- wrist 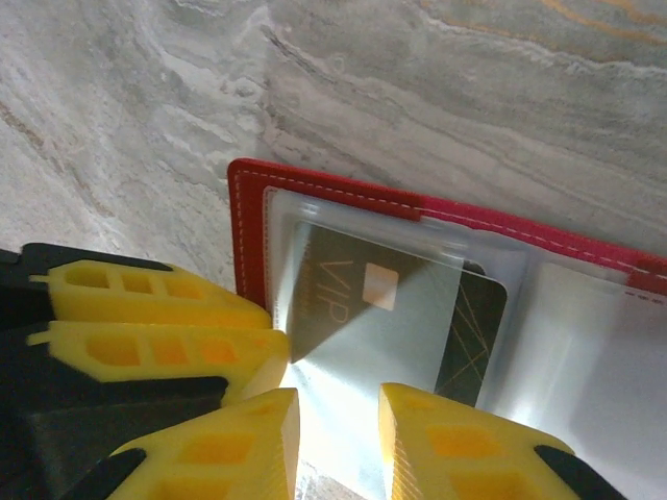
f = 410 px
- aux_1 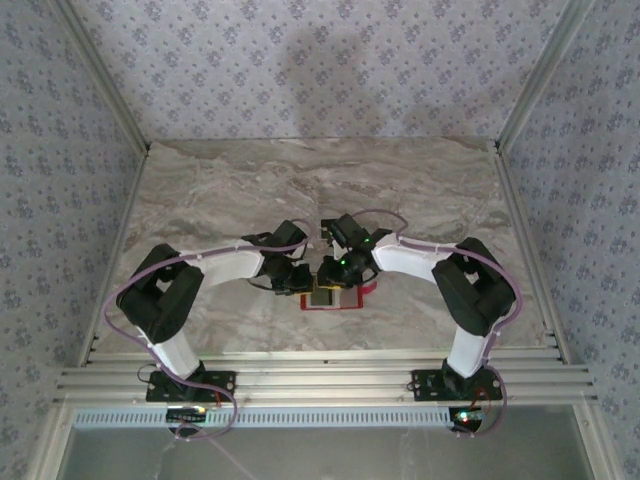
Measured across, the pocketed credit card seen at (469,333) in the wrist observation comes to 6 centimetres.
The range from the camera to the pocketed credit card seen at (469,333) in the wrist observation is 10 centimetres.
